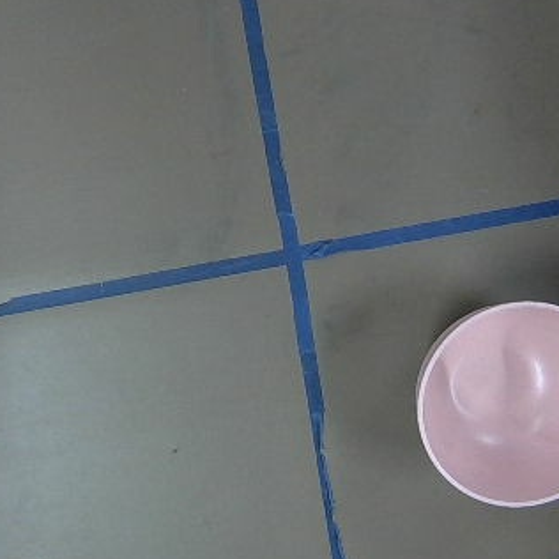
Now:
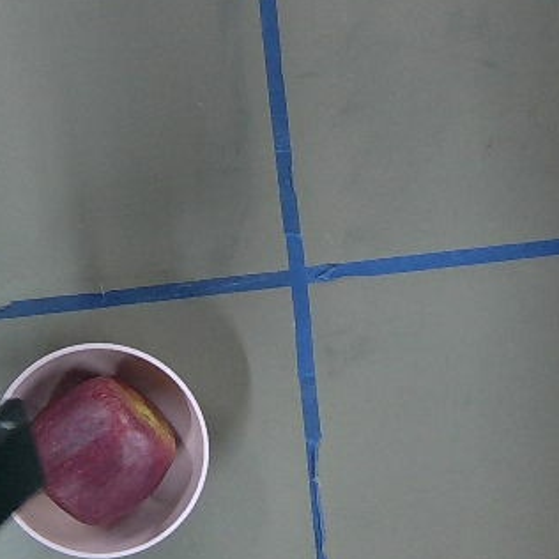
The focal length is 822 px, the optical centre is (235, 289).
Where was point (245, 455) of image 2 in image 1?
[251, 432]
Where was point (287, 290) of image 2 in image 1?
[283, 270]
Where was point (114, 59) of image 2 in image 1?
[95, 49]
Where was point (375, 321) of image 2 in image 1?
[372, 293]
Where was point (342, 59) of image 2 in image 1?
[323, 34]
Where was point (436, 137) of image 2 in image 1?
[422, 106]
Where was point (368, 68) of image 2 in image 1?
[351, 41]
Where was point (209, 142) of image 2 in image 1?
[196, 127]
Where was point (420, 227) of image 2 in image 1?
[411, 198]
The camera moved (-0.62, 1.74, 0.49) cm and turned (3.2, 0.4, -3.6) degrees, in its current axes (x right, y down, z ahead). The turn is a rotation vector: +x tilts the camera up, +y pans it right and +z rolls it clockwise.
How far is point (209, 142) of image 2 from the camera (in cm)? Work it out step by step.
Same point in image 1: (196, 127)
Lens distortion: small
Corrected for the turn = (196, 127) rotated by (-3.2, -0.4, 3.6) degrees = (199, 172)
Shift in y = 172 - 142 = 30 px
Pixels from centre = 172 - 289 = -117 px
Depth = (focal length * move down - pixels from centre * move ahead) / shift = (822 * 1.74 - (-117) * 0.49) / 30 = (1430.28 - (-57.33)) / 30 = 1487.61 / 30 = 49.6 cm
